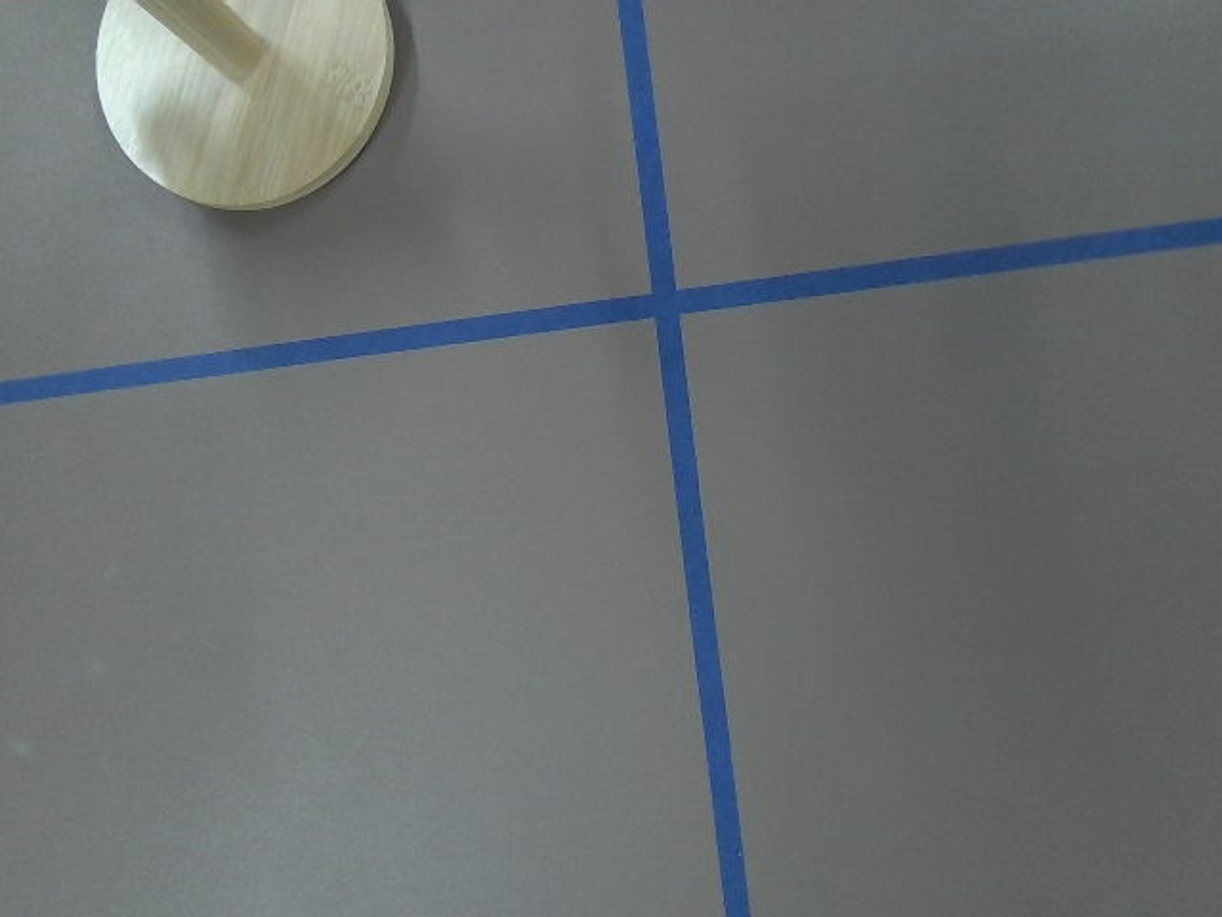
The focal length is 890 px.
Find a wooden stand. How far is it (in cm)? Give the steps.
Position in the image: (239, 104)
Edges: (102, 105), (384, 105)
Size in pixels = 384 - 102 = 282 px
Physical size ≈ 12.3 cm
Depth = focal length * physical size / size in pixels = 890 * 12.3 / 282 = 38.8 cm
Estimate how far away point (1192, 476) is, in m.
0.338
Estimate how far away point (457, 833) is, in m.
0.369
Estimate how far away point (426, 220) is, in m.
0.371
